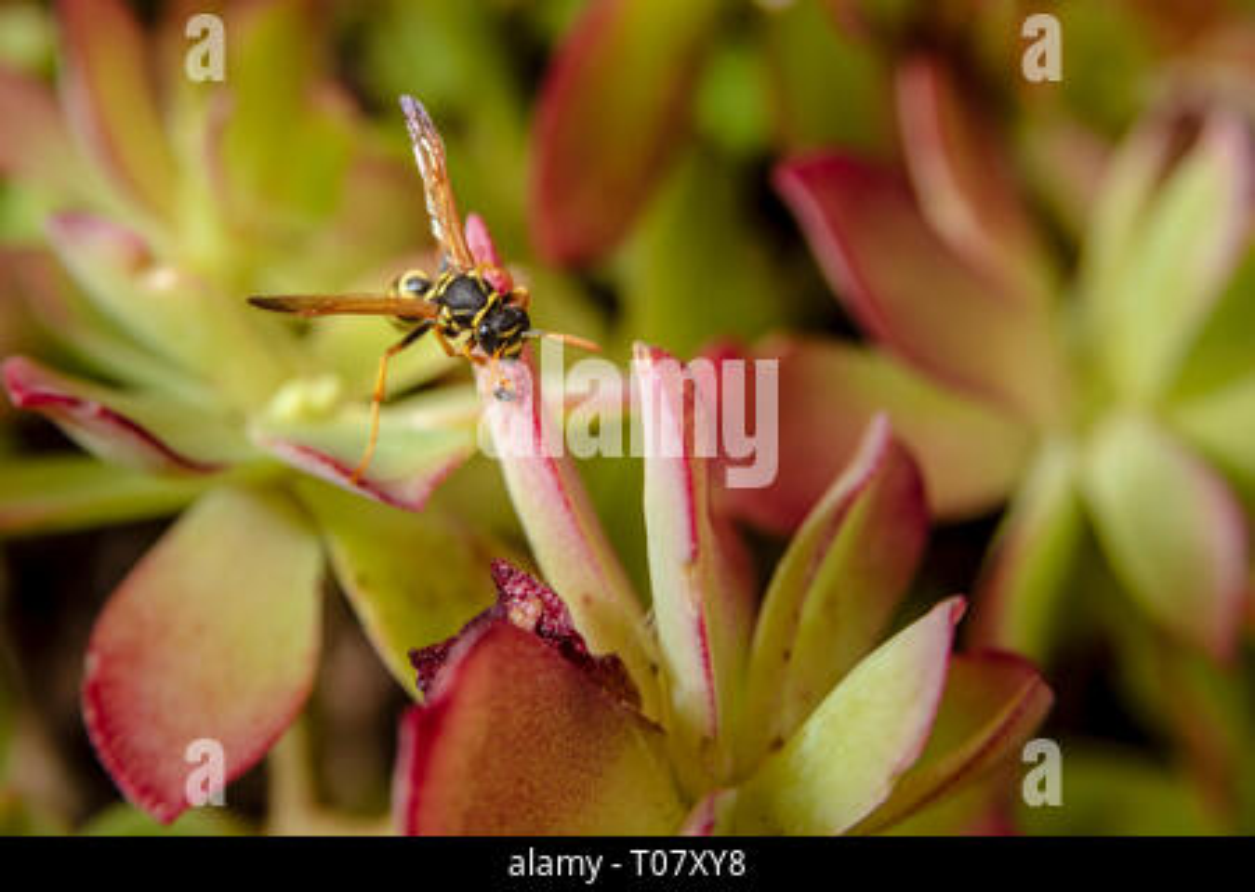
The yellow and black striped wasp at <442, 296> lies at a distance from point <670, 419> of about one inch.
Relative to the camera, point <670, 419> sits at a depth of six inches.
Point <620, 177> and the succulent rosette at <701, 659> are three inches apart.
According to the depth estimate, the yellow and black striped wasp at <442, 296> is seven inches from the camera.
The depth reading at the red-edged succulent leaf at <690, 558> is six inches.
